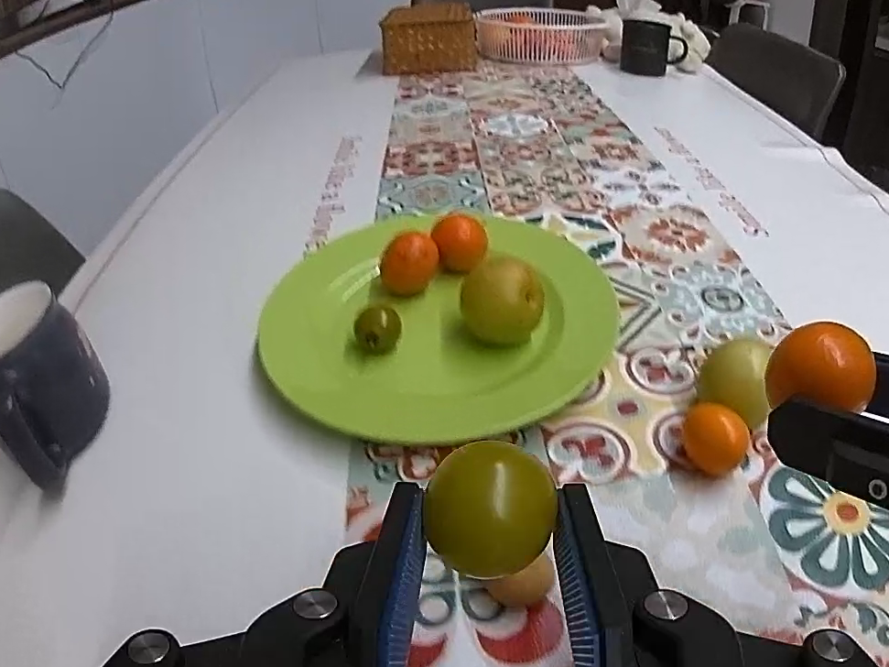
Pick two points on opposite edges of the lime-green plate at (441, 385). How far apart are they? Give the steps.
Actual size ~ 21.5 cm
Opposite edges: (258, 333), (617, 327)
Apparent size = sqrt((617 - 258)**2 + (333 - 327)**2) = 359 px
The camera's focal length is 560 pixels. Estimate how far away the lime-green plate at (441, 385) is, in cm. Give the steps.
Distance from the camera = focal length * actual size / apparent size = 560 * 21.5 / 359 = 33.5 cm
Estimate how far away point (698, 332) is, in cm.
35.2
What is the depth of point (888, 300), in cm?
38.4
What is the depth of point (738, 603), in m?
0.215
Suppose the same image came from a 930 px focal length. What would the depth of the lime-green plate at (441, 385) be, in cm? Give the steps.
Distance from the camera = focal length * actual size / apparent size = 930 * 21.5 / 359 = 55.7 cm
